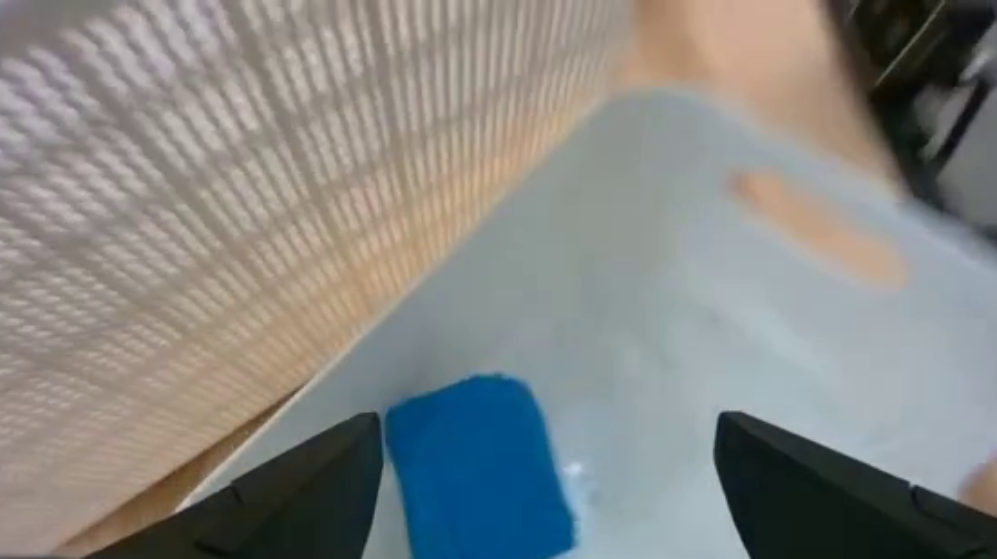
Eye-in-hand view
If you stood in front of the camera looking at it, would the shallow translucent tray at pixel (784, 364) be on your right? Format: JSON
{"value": "no"}

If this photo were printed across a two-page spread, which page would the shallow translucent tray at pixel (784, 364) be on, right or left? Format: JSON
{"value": "right"}

